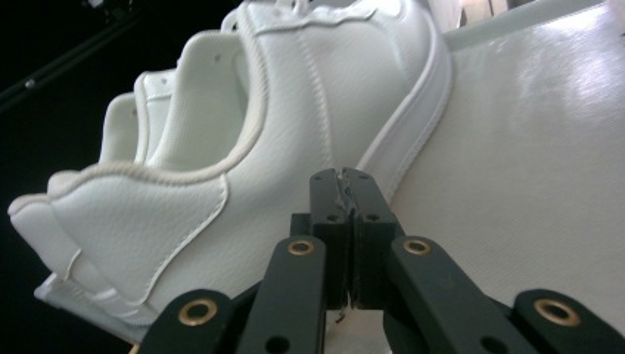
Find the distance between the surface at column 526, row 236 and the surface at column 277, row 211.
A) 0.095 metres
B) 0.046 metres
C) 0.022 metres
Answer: A) 0.095 metres
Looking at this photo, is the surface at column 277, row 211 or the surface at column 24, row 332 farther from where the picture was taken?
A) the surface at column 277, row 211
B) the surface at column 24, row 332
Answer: B) the surface at column 24, row 332
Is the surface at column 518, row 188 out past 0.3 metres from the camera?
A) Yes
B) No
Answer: B) No
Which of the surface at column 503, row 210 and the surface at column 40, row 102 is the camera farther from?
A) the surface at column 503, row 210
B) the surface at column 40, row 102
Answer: B) the surface at column 40, row 102
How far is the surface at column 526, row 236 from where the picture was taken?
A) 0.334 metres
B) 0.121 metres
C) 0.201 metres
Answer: B) 0.121 metres
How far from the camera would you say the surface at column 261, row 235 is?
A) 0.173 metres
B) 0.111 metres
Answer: B) 0.111 metres
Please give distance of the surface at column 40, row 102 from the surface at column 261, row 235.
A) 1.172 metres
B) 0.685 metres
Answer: A) 1.172 metres
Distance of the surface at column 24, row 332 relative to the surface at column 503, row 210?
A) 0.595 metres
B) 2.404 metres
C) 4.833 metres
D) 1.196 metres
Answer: D) 1.196 metres
